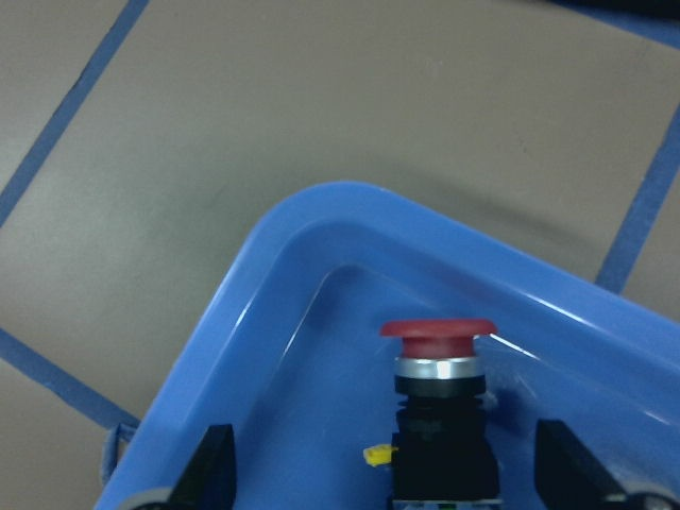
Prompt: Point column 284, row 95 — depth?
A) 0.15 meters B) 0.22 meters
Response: B) 0.22 meters

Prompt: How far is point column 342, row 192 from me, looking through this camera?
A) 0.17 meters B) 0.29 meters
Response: A) 0.17 meters

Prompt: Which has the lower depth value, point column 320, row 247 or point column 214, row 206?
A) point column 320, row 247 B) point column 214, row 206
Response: A) point column 320, row 247

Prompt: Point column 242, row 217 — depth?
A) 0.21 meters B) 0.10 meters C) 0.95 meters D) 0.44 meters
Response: A) 0.21 meters

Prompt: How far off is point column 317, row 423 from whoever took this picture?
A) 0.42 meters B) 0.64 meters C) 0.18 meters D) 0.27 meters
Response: C) 0.18 meters

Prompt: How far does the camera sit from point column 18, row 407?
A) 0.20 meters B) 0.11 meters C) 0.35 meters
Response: A) 0.20 meters

